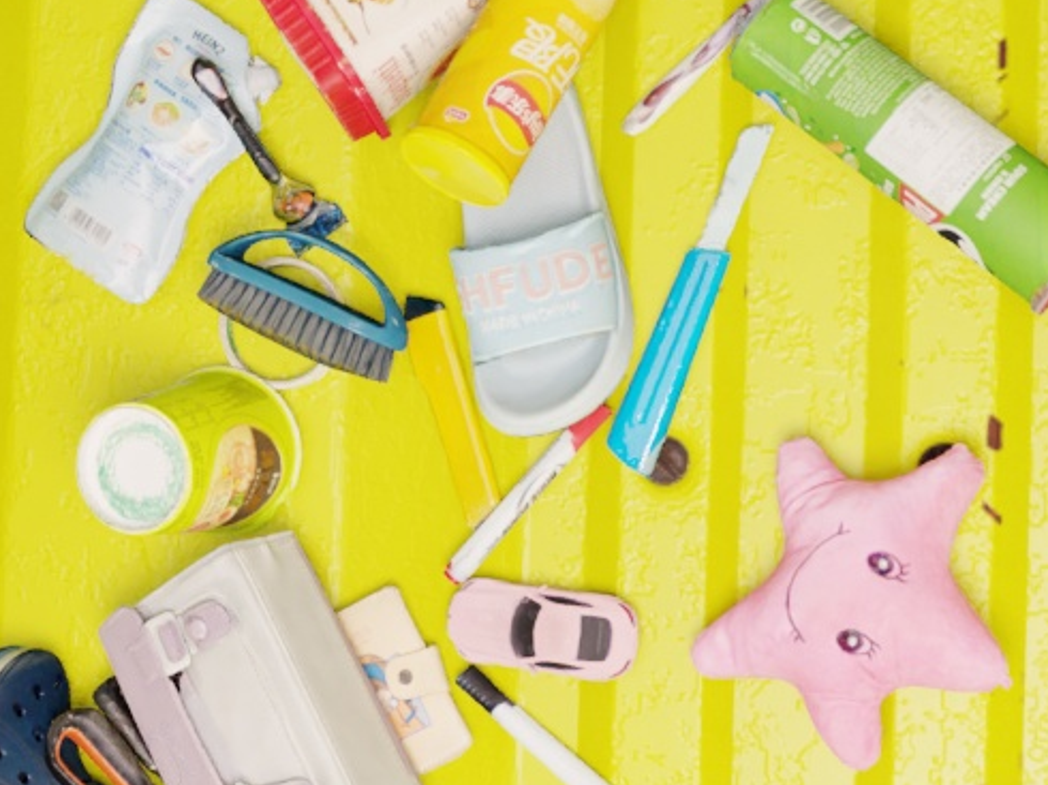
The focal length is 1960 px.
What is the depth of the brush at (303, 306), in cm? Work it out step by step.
Edge pixels: (213, 250), (405, 345)
Real size parallel to the image plane ≈ 13.5 cm
Size in the image = √((405 − 213)² + (345 − 250)²) = 214 px
Distance = focal length × real size ÷ size in the image = 1960 × 13.5 ÷ 214 = 123.6 cm
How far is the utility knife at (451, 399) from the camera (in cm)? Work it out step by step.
Edge pixels: (414, 296), (489, 510)
Real size parallel to the image plane ≈ 14.3 cm
Size in the image = √((489 − 414)² + (510 − 296)²) = 227 px
Distance = focal length × real size ÷ size in the image = 1960 × 14.3 ÷ 227 = 123.5 cm
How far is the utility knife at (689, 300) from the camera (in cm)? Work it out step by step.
Edge pixels: (757, 123), (625, 465)
Real size parallel to the image plane ≈ 22.3 cm
Size in the image = √((757 − 625)² + (465 − 123)²) = 367 px
Distance = focal length × real size ÷ size in the image = 1960 × 22.3 ÷ 367 = 119.1 cm
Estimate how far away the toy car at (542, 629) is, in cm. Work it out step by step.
Edge pixels: (447, 617), (638, 643)
Real size parallel to the image plane ≈ 11.8 cm
Size in the image = √((638 − 447)² + (643 − 617)²) = 193 px
Distance = focal length × real size ÷ size in the image = 1960 × 11.8 ÷ 193 = 119.8 cm
